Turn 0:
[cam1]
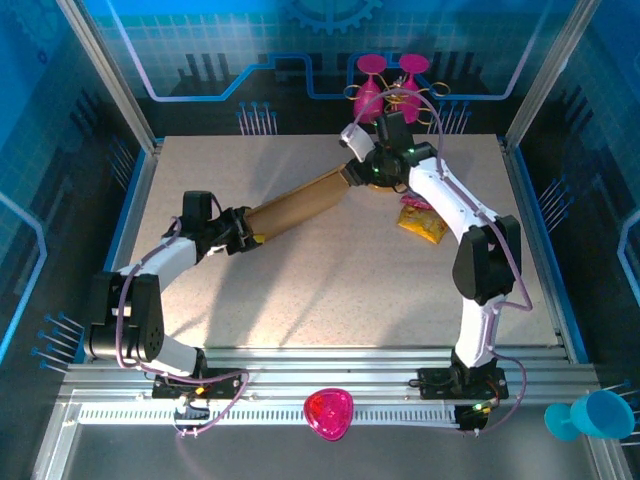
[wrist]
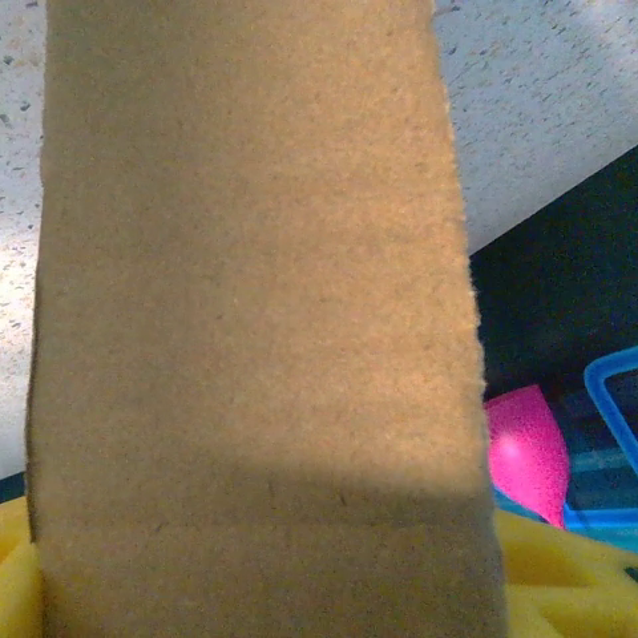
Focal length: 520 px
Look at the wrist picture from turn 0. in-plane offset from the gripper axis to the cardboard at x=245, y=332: left 1 millimetre / up 44 millimetres
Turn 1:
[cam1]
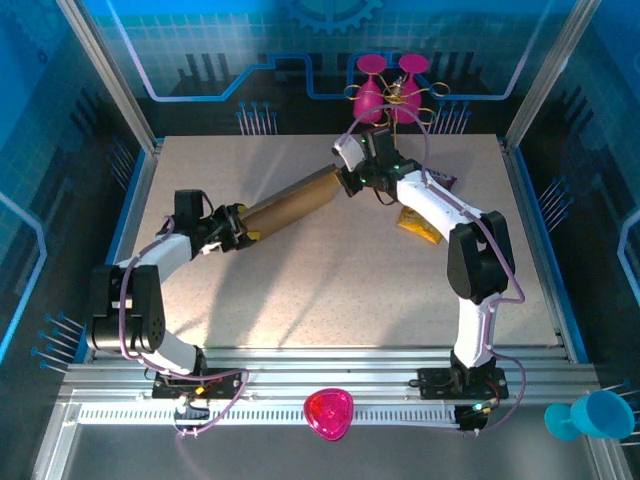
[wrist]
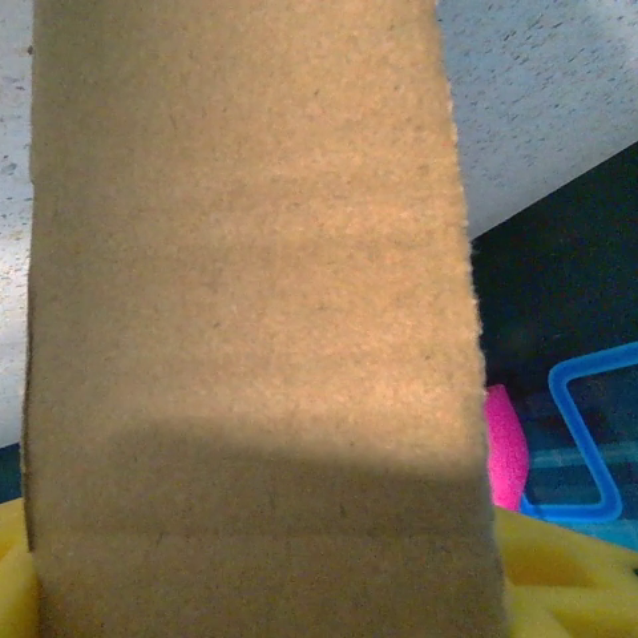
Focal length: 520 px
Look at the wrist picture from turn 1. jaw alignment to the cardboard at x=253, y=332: right 0 millimetres / up 44 millimetres
